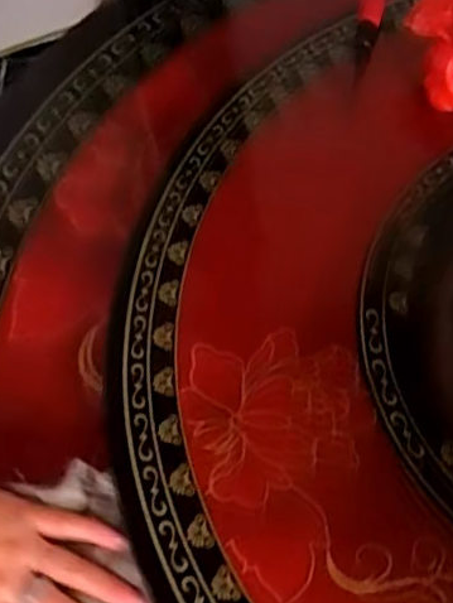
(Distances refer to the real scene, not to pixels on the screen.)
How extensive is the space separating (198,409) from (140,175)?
237 mm

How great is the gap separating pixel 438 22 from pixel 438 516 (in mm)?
387

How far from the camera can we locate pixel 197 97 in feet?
2.267

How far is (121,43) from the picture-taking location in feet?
2.373

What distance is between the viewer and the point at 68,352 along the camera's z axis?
60.9 centimetres

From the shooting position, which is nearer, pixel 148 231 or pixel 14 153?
pixel 148 231

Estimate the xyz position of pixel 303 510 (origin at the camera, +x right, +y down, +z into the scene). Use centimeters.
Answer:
(5.1, 13.7, 47.6)

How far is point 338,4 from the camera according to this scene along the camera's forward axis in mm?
723

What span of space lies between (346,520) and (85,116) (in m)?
0.432

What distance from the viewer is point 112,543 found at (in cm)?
47.9

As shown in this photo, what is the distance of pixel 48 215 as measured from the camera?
0.646m

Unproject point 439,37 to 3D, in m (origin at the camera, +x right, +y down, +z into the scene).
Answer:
(0.171, -0.212, 0.586)

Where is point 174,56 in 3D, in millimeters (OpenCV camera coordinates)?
(-48, -231, 708)

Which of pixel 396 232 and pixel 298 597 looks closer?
pixel 298 597

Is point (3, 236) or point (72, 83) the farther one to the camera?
point (72, 83)

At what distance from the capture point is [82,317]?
0.616 meters

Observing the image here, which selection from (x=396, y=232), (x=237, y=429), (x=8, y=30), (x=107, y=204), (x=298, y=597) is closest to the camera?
(x=298, y=597)

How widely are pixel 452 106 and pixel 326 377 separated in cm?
26.4

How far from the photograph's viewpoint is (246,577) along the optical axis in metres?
0.458

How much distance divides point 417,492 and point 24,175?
0.423 m

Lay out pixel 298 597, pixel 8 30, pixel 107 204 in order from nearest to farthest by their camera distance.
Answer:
pixel 298 597 → pixel 107 204 → pixel 8 30

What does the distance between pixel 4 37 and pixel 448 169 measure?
2.825ft

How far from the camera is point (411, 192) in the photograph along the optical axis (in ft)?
1.942
